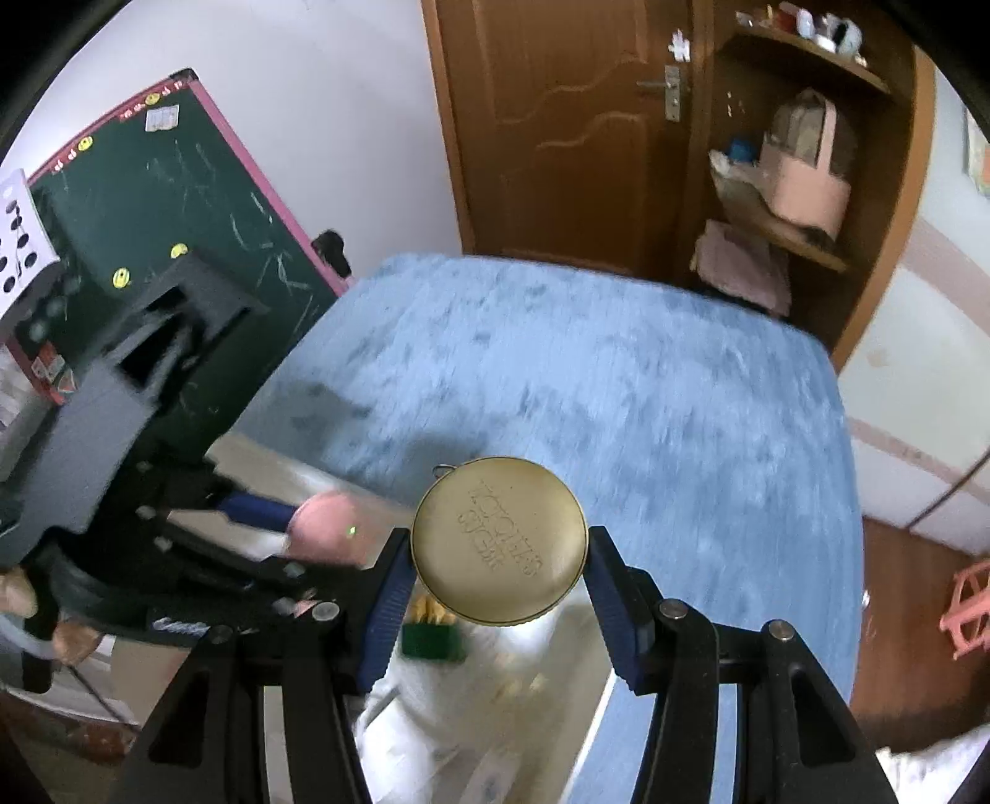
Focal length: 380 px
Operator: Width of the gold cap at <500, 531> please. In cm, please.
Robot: 5.1 centimetres
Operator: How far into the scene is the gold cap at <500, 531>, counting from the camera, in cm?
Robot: 10.9 centimetres
